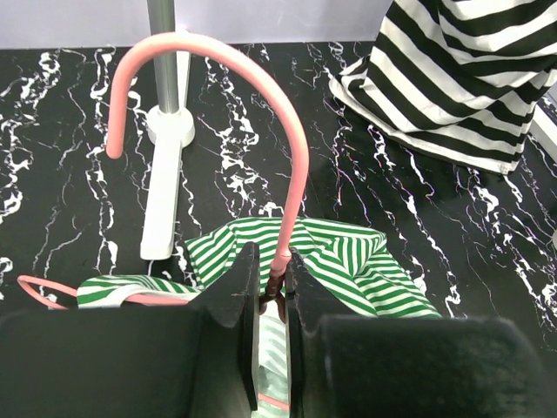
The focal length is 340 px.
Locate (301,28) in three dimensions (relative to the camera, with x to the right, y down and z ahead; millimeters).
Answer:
(37, -310, 569)

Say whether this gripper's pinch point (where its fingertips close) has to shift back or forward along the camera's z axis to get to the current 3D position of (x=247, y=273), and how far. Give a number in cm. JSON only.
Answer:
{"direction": "back", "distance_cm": 4.0}

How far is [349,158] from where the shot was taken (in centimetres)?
47.4

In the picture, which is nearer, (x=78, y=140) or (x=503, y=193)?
(x=78, y=140)

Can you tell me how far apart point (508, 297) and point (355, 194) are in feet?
0.73

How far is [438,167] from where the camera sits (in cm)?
49.3

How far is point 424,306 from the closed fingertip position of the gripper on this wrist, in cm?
25.5

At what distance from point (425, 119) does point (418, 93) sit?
4.8 cm

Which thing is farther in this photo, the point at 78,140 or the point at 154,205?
the point at 78,140

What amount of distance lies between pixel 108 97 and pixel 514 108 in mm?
529

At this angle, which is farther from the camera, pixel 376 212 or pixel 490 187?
pixel 490 187

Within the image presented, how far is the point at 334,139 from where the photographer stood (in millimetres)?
487

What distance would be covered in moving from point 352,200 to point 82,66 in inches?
16.73

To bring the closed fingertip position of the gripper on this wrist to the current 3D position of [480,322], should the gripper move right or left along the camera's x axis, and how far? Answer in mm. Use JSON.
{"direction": "right", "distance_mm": 22}

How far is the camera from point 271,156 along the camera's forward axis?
45.4cm

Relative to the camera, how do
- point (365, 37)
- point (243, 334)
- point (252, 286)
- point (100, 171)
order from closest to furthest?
point (243, 334)
point (252, 286)
point (100, 171)
point (365, 37)

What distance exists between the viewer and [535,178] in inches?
20.27

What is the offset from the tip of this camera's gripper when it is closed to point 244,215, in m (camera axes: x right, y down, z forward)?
(-0.039, -0.015, 0.255)

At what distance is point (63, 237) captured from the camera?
35.7cm

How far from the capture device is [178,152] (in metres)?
0.41

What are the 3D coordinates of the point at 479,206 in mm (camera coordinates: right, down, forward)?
(279, -8, 469)

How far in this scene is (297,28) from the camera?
0.57 meters

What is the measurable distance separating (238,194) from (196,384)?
379 millimetres

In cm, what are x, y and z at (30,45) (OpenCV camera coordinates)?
(-35.5, -23.8, 48.0)

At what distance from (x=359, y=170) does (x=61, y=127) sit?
39.0 cm

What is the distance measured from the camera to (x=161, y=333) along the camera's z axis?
0.04m

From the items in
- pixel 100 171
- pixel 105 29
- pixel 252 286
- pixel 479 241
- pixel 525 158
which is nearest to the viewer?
pixel 252 286
